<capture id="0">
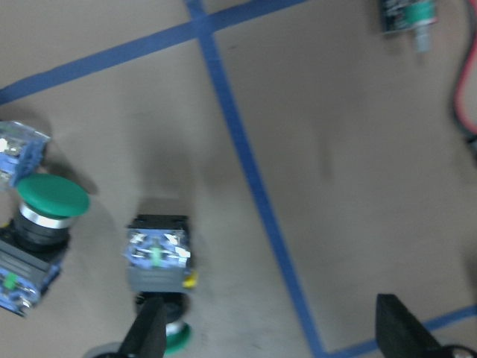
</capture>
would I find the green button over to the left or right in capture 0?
left
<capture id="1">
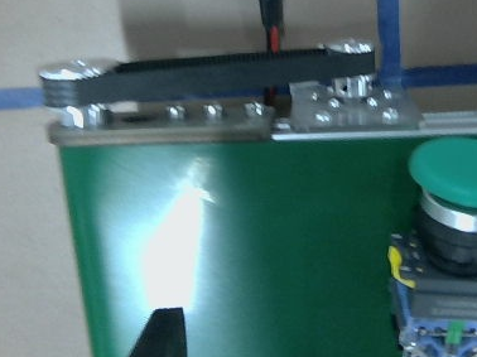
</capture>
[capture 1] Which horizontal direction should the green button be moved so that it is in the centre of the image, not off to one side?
left
